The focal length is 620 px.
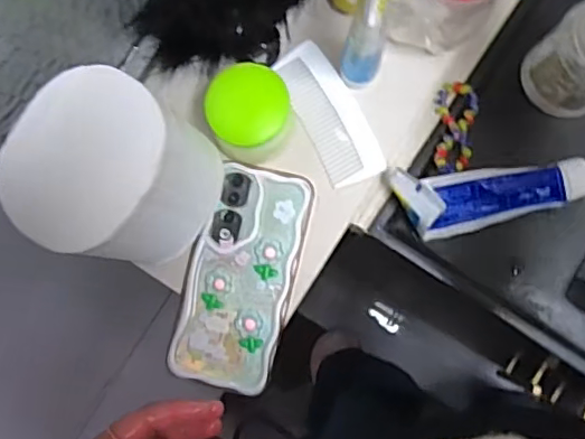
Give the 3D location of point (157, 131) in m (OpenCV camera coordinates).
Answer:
(-0.076, -0.049, 0.347)

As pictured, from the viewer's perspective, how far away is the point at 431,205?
0.51 meters

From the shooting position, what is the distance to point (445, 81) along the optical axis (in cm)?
56.8

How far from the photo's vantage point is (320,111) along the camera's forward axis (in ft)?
1.60

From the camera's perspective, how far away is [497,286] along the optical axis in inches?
22.24

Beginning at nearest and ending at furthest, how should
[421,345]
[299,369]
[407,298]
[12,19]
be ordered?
[12,19] → [299,369] → [421,345] → [407,298]

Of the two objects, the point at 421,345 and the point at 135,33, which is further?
the point at 421,345

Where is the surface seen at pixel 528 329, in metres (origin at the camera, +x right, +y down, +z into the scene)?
(0.206, 0.096, 0.558)

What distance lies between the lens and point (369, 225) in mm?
560

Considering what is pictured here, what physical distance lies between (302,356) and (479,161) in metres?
0.80

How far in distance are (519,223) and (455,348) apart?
938mm

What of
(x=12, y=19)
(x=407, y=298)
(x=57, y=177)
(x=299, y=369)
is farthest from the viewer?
(x=407, y=298)

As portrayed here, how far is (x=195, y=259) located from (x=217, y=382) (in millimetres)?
92

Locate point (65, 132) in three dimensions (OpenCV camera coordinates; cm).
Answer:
(-13.5, -5.2, 36.5)

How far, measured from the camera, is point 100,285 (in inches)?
55.78

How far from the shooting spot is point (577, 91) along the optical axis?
20.17 inches

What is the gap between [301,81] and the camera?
19.22 inches

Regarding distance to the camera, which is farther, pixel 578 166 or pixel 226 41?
pixel 578 166

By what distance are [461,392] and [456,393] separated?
0.40 inches

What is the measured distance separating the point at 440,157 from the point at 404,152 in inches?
1.23

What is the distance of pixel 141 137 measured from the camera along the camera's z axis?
34.9 cm

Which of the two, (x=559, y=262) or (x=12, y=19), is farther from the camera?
(x=559, y=262)

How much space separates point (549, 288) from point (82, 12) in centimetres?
44.0
